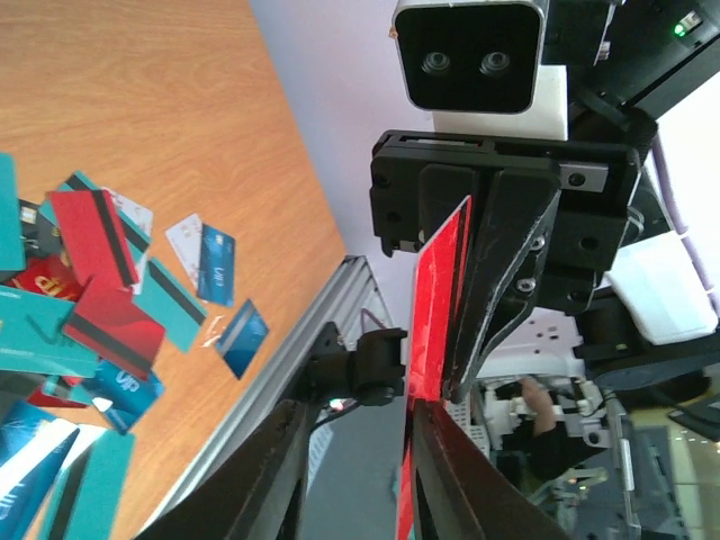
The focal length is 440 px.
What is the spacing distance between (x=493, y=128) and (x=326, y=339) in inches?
20.23

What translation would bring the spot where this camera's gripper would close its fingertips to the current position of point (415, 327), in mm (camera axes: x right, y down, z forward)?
(14, -19, 11)

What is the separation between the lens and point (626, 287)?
0.34 meters

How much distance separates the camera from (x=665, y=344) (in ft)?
1.32

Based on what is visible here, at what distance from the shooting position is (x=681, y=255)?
30.9 centimetres

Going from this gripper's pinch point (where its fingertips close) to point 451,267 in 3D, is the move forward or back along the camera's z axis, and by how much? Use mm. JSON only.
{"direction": "forward", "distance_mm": 24}

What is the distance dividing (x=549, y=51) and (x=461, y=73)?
2.7cm

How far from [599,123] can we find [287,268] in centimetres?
45.6

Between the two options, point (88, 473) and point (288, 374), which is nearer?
point (88, 473)

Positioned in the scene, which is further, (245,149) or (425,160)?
(245,149)

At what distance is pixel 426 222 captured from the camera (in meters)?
0.16

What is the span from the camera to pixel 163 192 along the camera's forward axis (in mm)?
440

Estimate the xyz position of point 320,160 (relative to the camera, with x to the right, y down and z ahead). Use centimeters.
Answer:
(-6.5, -18.9, 78.2)

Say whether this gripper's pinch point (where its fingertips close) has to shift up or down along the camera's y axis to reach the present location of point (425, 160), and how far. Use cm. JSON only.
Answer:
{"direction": "up", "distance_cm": 7.5}

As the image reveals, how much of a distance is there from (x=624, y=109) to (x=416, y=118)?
0.53m

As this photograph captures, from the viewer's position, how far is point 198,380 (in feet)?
1.42

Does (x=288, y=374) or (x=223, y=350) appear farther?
(x=288, y=374)

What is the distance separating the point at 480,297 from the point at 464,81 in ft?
0.23

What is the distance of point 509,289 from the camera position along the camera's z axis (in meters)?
0.17

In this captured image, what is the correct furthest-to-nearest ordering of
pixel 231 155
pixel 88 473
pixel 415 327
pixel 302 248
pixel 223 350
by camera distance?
pixel 302 248
pixel 231 155
pixel 223 350
pixel 88 473
pixel 415 327

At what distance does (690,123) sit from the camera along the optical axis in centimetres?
54.5

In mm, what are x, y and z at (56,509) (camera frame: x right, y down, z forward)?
(-204, 165, 298)

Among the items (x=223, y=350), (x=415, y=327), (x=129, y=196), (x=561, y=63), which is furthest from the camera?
(x=223, y=350)

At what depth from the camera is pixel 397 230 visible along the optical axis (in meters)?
0.21

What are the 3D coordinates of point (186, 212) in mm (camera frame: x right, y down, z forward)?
(-179, -57, 462)

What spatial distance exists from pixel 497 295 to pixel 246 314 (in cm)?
42.1

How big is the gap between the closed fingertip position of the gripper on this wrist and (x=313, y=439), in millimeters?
520
